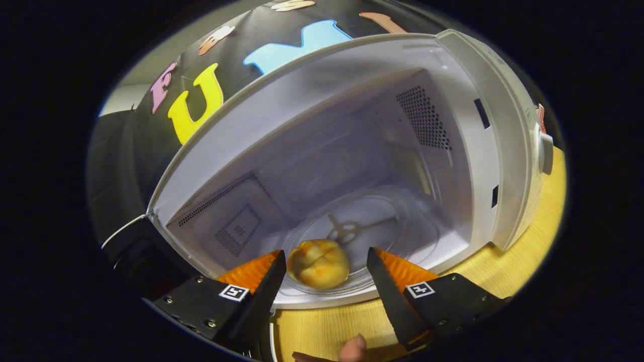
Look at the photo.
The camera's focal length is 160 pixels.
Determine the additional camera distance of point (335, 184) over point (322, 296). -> approximately 0.180 m
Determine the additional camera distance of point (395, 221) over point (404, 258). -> approximately 0.054 m
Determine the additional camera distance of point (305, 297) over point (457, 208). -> approximately 0.025 m
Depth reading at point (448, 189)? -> approximately 0.130 m
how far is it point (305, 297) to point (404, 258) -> approximately 0.124 m
